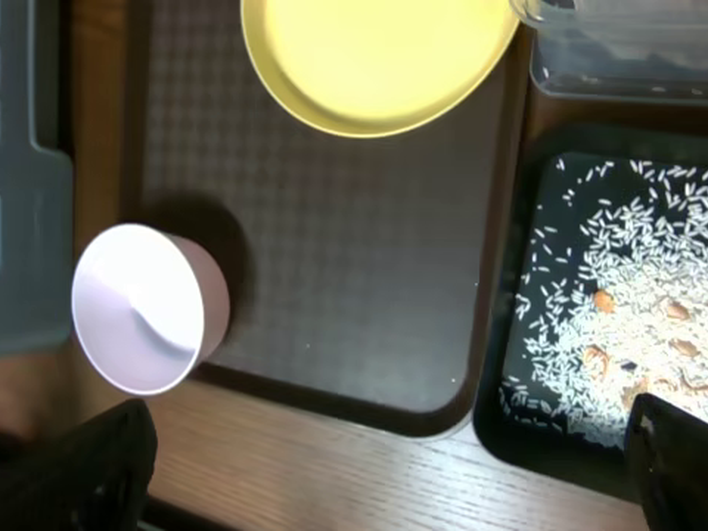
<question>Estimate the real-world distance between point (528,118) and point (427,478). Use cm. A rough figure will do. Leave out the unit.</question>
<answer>24</answer>
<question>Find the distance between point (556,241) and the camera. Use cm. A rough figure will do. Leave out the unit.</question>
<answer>27</answer>
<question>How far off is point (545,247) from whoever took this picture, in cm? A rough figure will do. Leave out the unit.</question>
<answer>28</answer>
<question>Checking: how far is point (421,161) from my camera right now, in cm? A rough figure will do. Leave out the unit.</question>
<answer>30</answer>
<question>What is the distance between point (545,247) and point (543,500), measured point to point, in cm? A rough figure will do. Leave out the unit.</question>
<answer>15</answer>
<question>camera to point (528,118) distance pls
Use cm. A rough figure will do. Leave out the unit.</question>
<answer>27</answer>
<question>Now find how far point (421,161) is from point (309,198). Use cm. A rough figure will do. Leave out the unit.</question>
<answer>8</answer>
